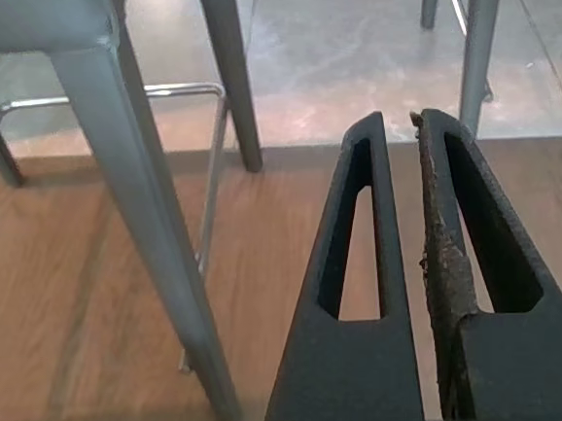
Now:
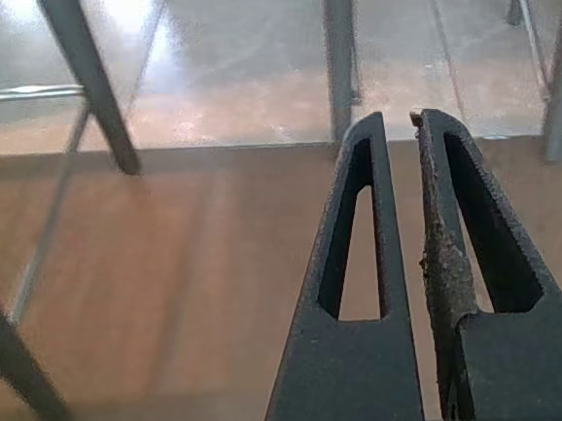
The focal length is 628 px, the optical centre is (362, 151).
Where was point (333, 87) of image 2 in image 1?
[464, 84]
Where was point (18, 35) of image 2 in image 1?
hidden
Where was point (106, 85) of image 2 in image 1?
[245, 82]
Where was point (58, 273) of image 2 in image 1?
[200, 271]
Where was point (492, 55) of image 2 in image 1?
out of view
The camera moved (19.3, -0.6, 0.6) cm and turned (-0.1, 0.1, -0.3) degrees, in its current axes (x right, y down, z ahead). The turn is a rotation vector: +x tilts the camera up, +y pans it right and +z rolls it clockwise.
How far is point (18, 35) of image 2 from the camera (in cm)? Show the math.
Same point in image 1: hidden, so can't triangulate
Depth ≈ 126.7 cm
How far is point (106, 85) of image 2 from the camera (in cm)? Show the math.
Same point in image 1: (245, 82)
Lens distortion: small
Without the rotation = (245, 82) rotated by (0.1, -0.1, 0.3) degrees = (244, 80)
Disparity in x = 244 − 106 = 138 px
Pixels from centre = 244 − 362 = -118 px
Depth = (focal length × move right − pixels from centre × move ahead) ÷ disparity = (628 × 19.3 − (-118) × 0.6) ÷ 138 = (12120.4 − (-70.8)) ÷ 138 = 12191.2 ÷ 138 = 88.3 cm
